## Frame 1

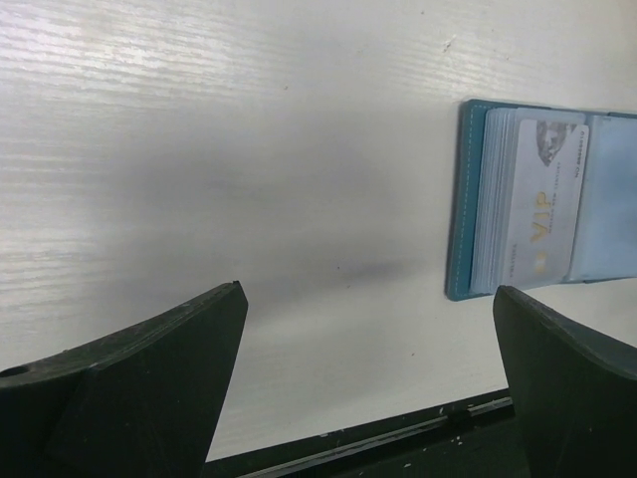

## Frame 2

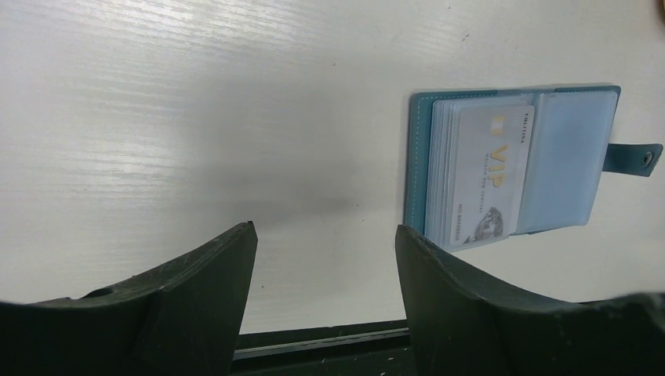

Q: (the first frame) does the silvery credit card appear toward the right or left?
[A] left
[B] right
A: B
